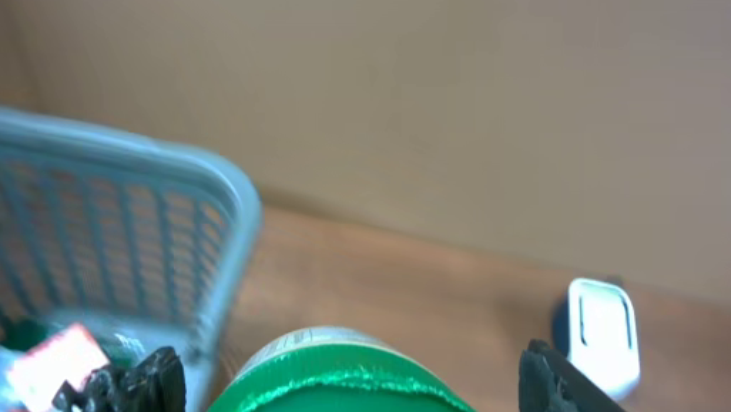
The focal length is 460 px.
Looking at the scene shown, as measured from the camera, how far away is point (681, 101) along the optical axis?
0.54m

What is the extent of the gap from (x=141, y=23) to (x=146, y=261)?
29.8 cm

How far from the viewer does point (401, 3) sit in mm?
498

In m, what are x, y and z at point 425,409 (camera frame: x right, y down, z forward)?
(0.011, 0.038, 0.085)

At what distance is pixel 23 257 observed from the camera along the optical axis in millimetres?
455

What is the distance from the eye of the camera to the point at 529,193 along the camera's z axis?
2.159ft

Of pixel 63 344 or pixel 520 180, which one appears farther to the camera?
pixel 520 180

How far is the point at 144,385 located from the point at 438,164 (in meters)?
0.59

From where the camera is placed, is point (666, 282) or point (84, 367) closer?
point (84, 367)

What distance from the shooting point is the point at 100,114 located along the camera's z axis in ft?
2.16

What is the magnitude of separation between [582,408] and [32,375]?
0.53m

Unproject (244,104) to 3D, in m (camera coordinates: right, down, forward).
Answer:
(-0.162, -0.135, 0.616)

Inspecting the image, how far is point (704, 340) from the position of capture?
2.316ft

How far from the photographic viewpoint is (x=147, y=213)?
1.348 ft

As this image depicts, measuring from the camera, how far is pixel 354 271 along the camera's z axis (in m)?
0.68

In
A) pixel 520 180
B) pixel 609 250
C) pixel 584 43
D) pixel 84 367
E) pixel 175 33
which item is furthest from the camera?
pixel 609 250

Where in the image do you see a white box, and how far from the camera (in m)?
(603,335), 0.592 m

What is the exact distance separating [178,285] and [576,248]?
57.6 cm
